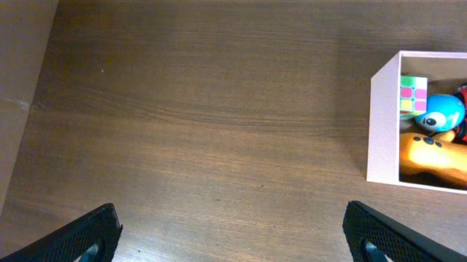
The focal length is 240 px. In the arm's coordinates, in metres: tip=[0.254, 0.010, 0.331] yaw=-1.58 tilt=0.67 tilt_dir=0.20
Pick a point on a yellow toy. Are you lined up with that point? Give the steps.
Yellow toy: pixel (432, 156)
Spot straight below the gripper: (264, 187)
Offset right in the picture ≈ 0.240 m
Offset up in the picture ≈ 0.048 m
Picture right, in the arm's axes = (cos(yaw), sin(yaw)) = (cos(-1.58), sin(-1.58)) = (-0.009, -1.000)
Picture up, in the arm's axes = (-sin(yaw), cos(yaw)) = (1.000, -0.009)
Move = offset right × picture right + offset up × picture up = 0.240 × (-0.009, -1.000) + 0.048 × (1.000, -0.009) = (0.046, -0.240) m
Goal = tip + move = (0.254, 0.010) + (0.046, -0.240) = (0.300, -0.230) m
Length of the move = √(0.046² + (-0.240)²) = 0.244 m
Lined up (within 0.02 m)? 0.244 ≥ 0.02, so no
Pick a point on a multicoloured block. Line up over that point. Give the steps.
Multicoloured block: pixel (414, 84)
Spot straight below the gripper: (264, 187)
Offset right in the picture ≈ 0.235 m
Offset up in the picture ≈ 0.160 m
Picture right, in the arm's axes = (cos(yaw), sin(yaw)) = (cos(-1.58), sin(-1.58)) = (-0.009, -1.000)
Picture up, in the arm's axes = (-sin(yaw), cos(yaw)) = (1.000, -0.009)
Move = offset right × picture right + offset up × picture up = 0.235 × (-0.009, -1.000) + 0.160 × (1.000, -0.009) = (0.158, -0.236) m
Goal = tip + move = (0.254, 0.010) + (0.158, -0.236) = (0.412, -0.226) m
Length of the move = √(0.158² + (-0.236)²) = 0.284 m
Already lined up (within 0.02 m)? 0.284 ≥ 0.02, so no
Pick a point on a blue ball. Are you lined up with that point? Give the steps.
Blue ball: pixel (443, 116)
Spot straight below the gripper: (264, 187)
Offset right in the picture ≈ 0.269 m
Offset up in the picture ≈ 0.107 m
Picture right, in the arm's axes = (cos(yaw), sin(yaw)) = (cos(-1.58), sin(-1.58)) = (-0.009, -1.000)
Picture up, in the arm's axes = (-sin(yaw), cos(yaw)) = (1.000, -0.009)
Move = offset right × picture right + offset up × picture up = 0.269 × (-0.009, -1.000) + 0.107 × (1.000, -0.009) = (0.105, -0.270) m
Goal = tip + move = (0.254, 0.010) + (0.105, -0.270) = (0.359, -0.260) m
Length of the move = √(0.105² + (-0.270)²) = 0.290 m
Lined up (within 0.02 m)? 0.290 ≥ 0.02, so no
